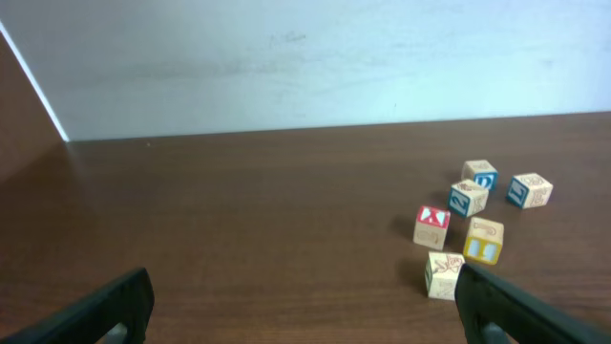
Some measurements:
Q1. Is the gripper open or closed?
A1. It is open

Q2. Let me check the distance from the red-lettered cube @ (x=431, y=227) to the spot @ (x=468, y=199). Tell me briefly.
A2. That's roughly 2.9 inches.

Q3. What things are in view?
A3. Several small colored blocks, a dark brown surface, a pale wall and two dark gripper fingers are in view.

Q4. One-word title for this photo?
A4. Blocks

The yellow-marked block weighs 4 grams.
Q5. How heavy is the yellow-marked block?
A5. The yellow-marked block weighs 4 grams.

